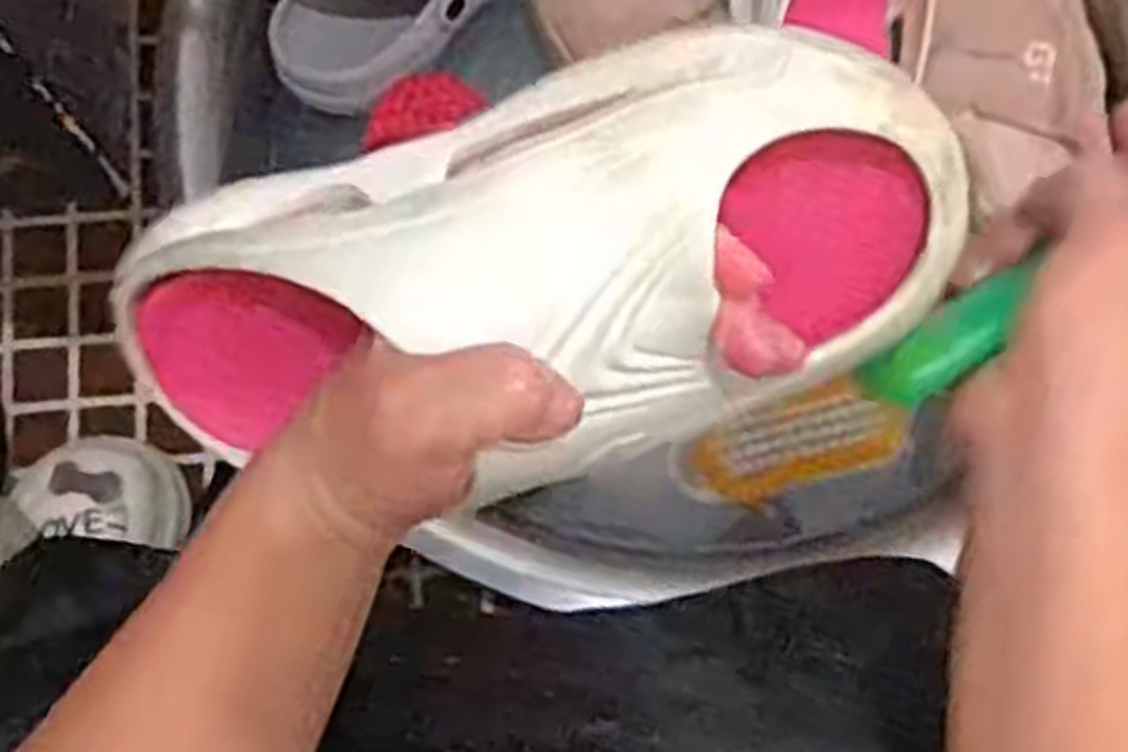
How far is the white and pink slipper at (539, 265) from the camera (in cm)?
35.4
